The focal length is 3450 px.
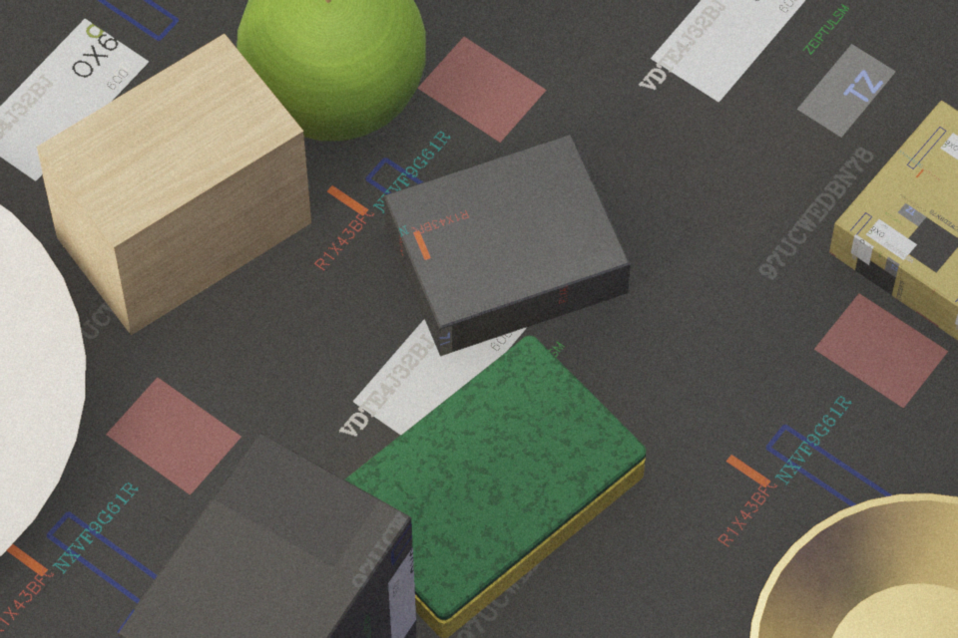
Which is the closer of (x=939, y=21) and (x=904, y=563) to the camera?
(x=904, y=563)

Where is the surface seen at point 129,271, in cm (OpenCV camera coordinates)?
(-14.5, -2.0, 143.2)

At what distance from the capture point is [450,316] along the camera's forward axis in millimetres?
1450

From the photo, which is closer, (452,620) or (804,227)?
(452,620)

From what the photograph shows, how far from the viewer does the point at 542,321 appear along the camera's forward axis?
1.479 m

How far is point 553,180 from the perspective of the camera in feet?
4.857

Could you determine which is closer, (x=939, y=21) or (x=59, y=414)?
(x=59, y=414)

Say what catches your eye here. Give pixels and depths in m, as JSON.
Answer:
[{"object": "sponge", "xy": [500, 478], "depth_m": 1.418}, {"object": "block", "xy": [177, 182], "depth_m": 1.421}]

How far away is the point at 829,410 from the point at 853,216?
3.30 inches

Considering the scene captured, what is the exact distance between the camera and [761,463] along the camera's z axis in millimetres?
1450

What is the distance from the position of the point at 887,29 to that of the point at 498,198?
20.5 centimetres

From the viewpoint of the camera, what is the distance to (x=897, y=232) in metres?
1.469

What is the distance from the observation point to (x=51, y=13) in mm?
1552

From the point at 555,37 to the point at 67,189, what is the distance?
0.249 metres

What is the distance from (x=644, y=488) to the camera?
1444 millimetres

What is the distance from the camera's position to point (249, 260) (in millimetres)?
1494

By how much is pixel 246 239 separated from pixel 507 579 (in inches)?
7.50

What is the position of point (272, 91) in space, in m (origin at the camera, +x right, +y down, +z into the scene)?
(-0.088, -0.097, 1.473)
